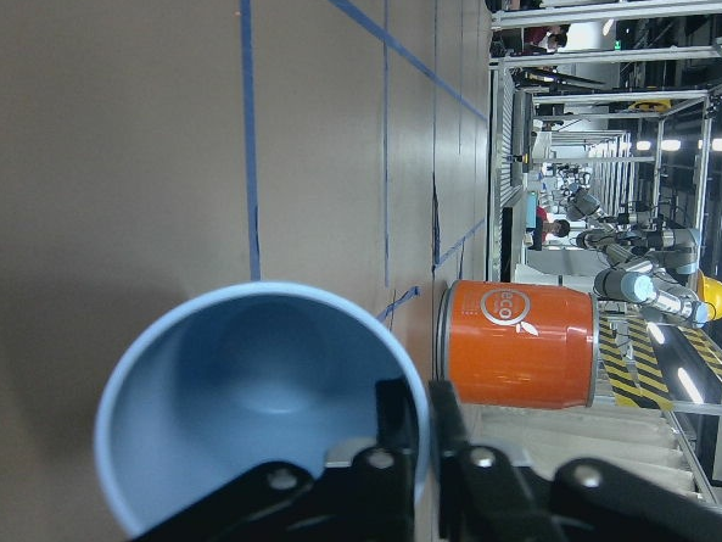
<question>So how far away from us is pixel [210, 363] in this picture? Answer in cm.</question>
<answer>Depth: 19.4 cm.</answer>
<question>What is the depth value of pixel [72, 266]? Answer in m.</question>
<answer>Close to 0.173 m.</answer>
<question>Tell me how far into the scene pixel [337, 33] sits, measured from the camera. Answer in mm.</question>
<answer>Maybe 363 mm.</answer>
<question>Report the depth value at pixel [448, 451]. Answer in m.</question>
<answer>0.116 m.</answer>
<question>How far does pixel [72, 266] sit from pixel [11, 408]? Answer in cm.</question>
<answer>About 4.3 cm, straight-line.</answer>
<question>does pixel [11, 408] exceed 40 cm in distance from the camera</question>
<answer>no</answer>
